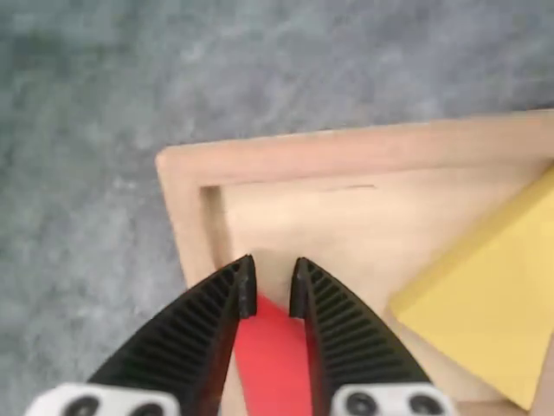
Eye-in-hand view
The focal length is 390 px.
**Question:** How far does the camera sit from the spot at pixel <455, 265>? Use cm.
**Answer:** Maybe 11.7 cm.

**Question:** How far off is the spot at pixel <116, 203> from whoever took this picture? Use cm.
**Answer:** That's 11.6 cm.

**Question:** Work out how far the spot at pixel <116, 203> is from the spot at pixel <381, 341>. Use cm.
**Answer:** Roughly 8.3 cm.

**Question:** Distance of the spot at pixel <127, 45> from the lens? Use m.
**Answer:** Roughly 0.097 m.

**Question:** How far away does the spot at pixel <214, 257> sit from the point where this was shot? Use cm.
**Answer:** About 12.0 cm from the camera.

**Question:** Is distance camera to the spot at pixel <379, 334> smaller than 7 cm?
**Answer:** Nope

